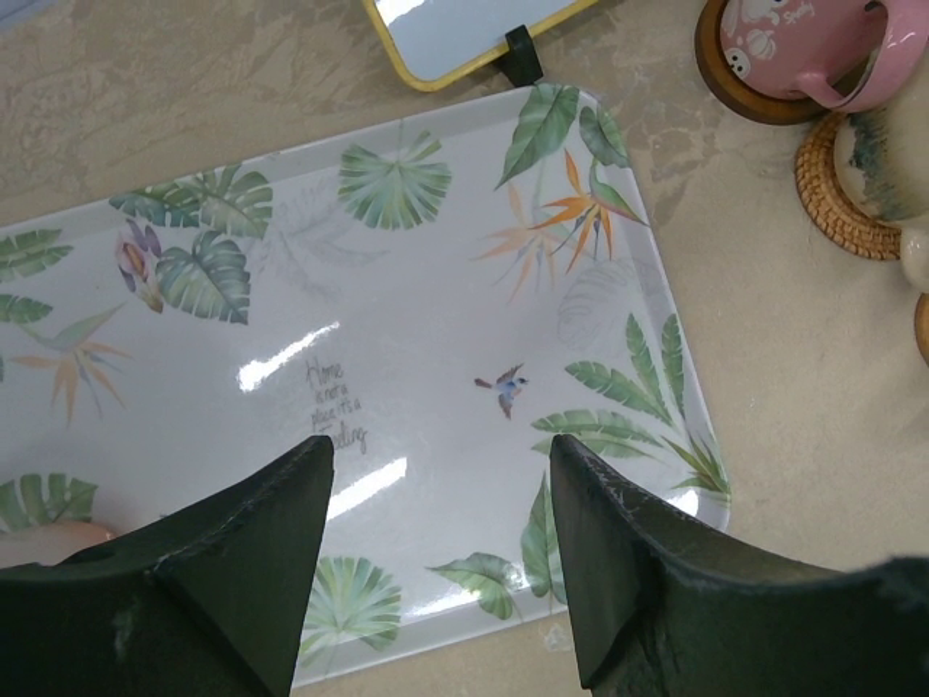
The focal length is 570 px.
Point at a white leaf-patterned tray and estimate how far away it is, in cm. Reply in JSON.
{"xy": [436, 291], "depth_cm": 35.0}
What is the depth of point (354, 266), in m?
0.351
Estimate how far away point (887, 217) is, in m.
0.316
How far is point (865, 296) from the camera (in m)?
0.355
